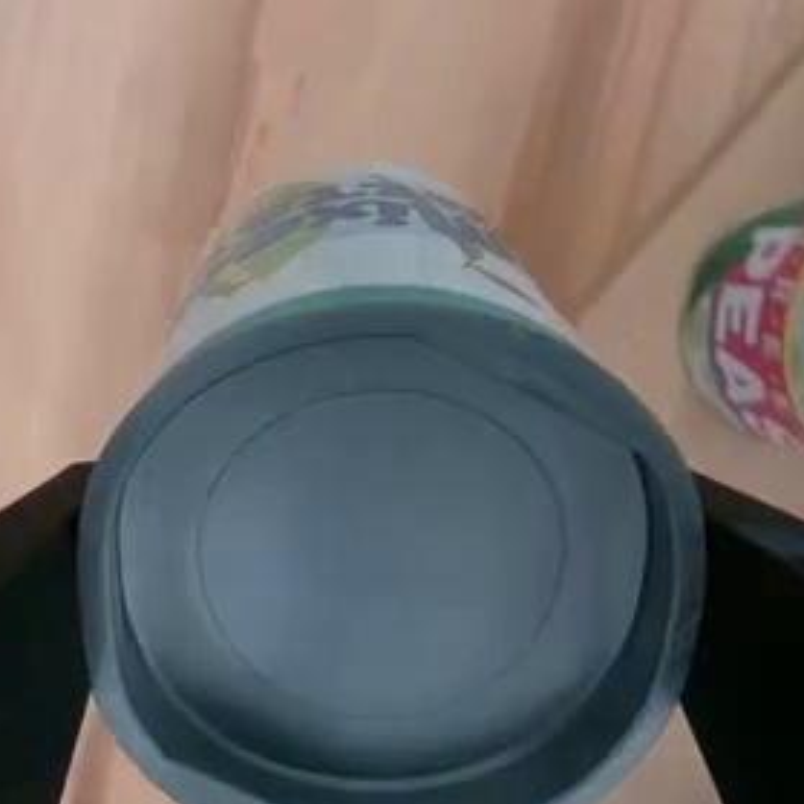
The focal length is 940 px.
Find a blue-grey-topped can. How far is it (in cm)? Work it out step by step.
Location: (393, 523)
Edges: (138, 404), (677, 690)
Apparent span = sqrt((677 - 138)**2 + (690 - 404)**2) = 610 px
Physical span ~ 6.1 cm
Depth = focal length * physical span / apparent span = 940 * 6.1 / 610 = 9.4 cm
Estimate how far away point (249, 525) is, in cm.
10.0
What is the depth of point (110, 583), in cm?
9.3
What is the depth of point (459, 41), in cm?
36.4
